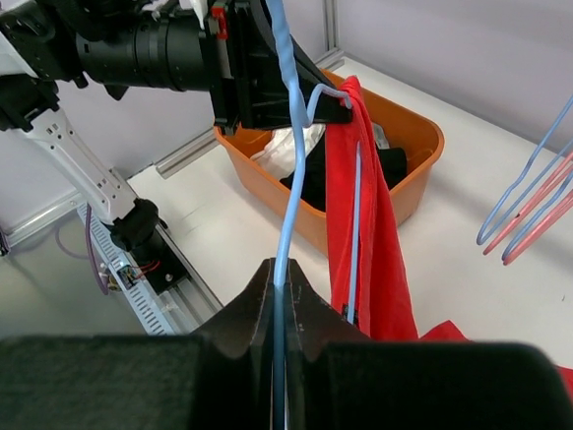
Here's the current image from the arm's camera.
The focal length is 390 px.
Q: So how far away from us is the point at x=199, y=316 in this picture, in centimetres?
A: The point at x=199, y=316 sits 66.8cm from the camera.
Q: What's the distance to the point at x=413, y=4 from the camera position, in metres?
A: The range from the camera to the point at x=413, y=4 is 0.873m.
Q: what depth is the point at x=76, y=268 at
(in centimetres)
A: From the lens, the point at x=76, y=268 is about 77.6cm away.
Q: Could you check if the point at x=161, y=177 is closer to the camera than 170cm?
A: yes
